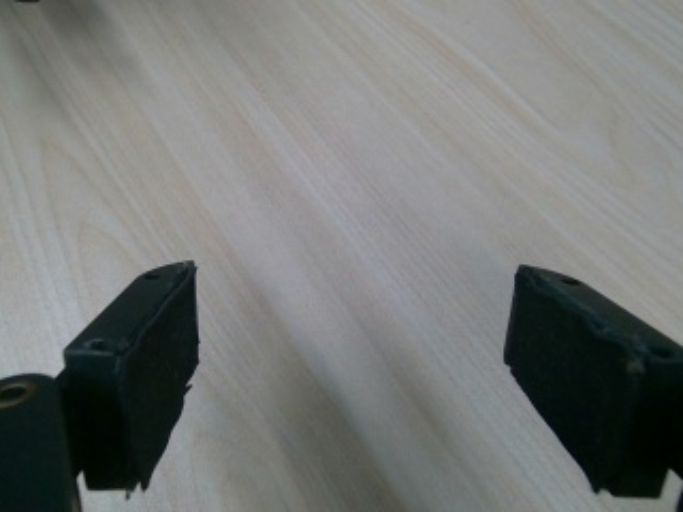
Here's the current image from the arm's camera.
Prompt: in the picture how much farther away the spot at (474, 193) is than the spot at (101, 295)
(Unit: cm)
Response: 2.1 cm.

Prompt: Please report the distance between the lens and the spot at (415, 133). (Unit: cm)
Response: 17.3 cm.

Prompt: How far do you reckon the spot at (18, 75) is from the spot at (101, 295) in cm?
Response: 10.8 cm.

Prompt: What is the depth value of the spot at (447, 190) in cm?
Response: 16.3 cm.

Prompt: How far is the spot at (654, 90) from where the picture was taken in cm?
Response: 18.5 cm.

